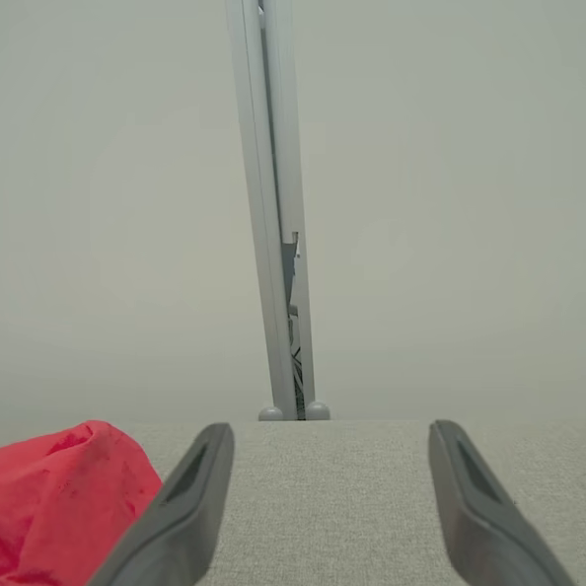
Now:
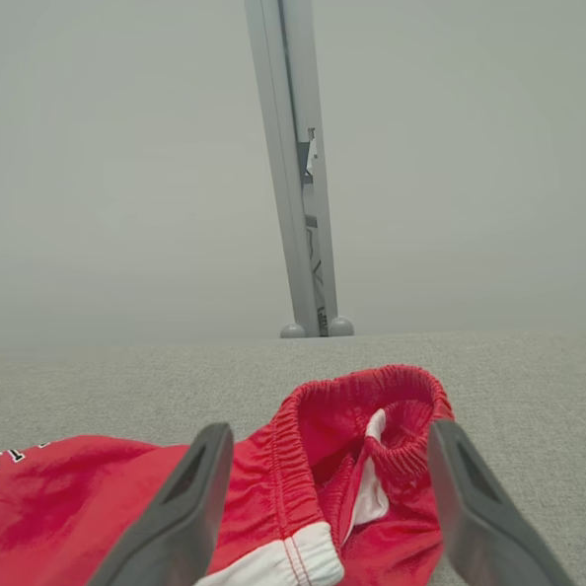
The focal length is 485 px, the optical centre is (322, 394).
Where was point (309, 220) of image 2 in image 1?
[290, 309]
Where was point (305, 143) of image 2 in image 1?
[290, 244]
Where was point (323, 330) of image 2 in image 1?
[300, 414]
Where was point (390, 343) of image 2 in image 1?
[363, 428]
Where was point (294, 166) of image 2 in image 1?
[278, 262]
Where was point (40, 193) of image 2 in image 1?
[36, 276]
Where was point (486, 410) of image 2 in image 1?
hidden
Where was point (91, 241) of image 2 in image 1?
[80, 322]
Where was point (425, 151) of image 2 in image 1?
[398, 254]
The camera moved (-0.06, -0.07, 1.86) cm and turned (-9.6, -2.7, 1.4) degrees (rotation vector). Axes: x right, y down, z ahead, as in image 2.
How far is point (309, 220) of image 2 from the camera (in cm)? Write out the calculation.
Match in image 1: (290, 309)
Lens distortion: small
Corrected for the turn = (290, 309) rotated by (9.6, 2.7, -1.4) degrees = (309, 223)
Shift in y = 223 - 220 = 3 px, too small to triangulate
Estimated depth ≈ 66.9 cm
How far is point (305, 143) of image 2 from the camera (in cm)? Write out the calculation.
Match in image 1: (290, 244)
Lens distortion: small
Corrected for the turn = (290, 244) rotated by (9.6, 2.7, -1.4) degrees = (307, 150)
Shift in y = 150 - 143 = 7 px, too small to triangulate
Estimated depth ≈ 61.7 cm
